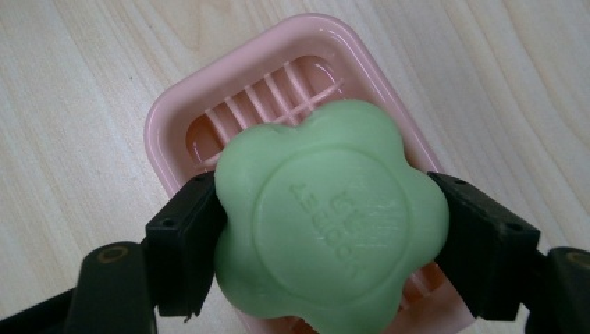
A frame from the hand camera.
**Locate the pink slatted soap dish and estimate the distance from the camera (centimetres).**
x=278, y=89, 11.5 centimeters

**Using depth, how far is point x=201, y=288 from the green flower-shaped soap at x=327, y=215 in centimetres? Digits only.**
3.6

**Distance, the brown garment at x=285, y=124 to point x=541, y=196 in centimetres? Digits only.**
not in frame

